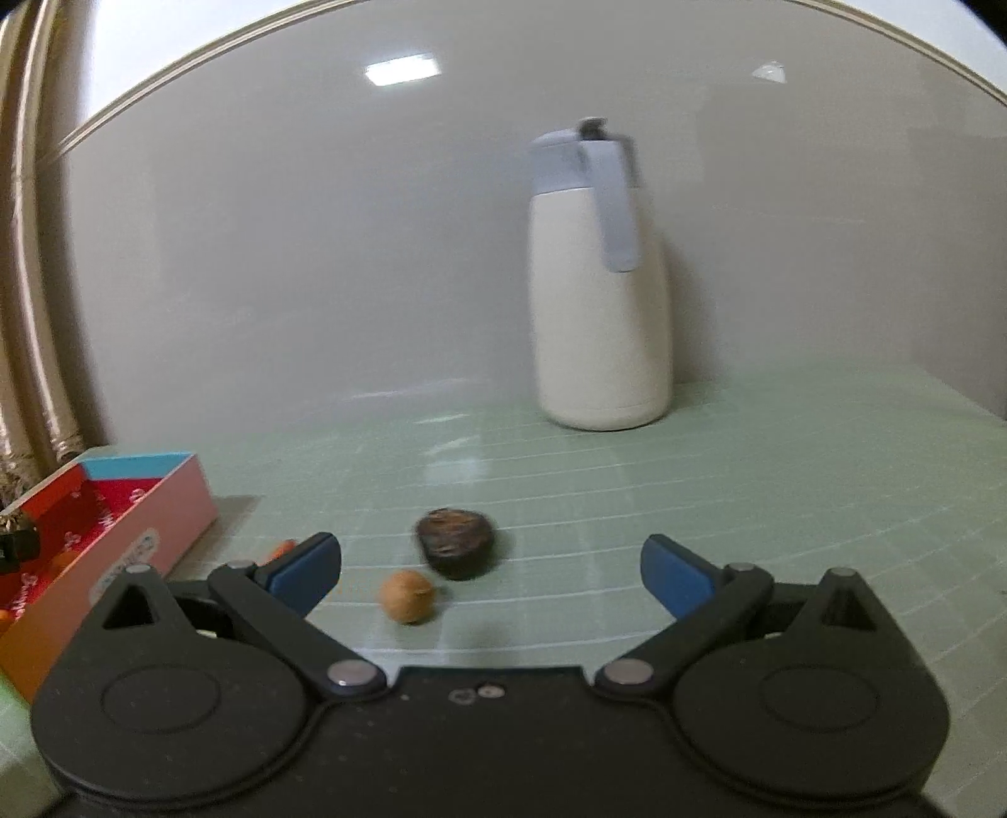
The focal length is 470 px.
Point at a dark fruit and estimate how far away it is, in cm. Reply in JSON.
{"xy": [458, 549], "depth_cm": 24.2}
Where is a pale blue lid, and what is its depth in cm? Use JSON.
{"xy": [558, 170], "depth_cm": 34.8}
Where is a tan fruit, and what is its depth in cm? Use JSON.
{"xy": [408, 595], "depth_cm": 21.1}
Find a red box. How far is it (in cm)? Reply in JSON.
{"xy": [126, 523], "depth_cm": 22.7}
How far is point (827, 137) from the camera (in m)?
0.39
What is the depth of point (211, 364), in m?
0.56
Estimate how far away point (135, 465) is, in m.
0.33
